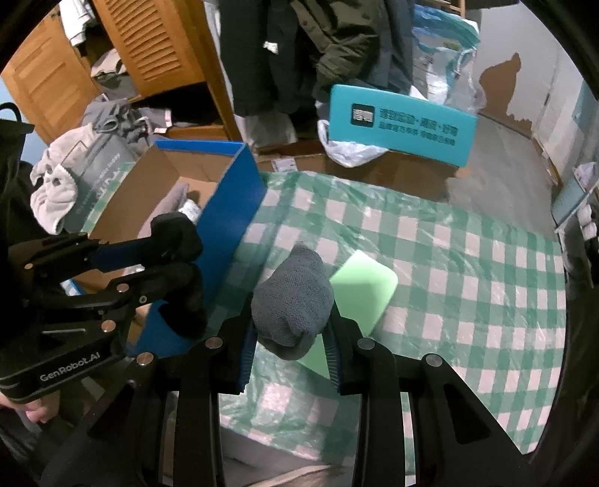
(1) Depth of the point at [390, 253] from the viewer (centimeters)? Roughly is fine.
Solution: Around 31 centimeters.
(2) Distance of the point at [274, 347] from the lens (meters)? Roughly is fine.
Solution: Around 0.10 meters.
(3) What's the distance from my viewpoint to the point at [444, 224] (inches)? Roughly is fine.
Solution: Around 12 inches.
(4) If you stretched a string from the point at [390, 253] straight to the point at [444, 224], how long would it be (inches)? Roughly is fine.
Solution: Around 4 inches.
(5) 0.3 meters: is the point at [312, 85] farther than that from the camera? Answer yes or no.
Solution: Yes.
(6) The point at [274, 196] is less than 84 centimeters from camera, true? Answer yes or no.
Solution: Yes.
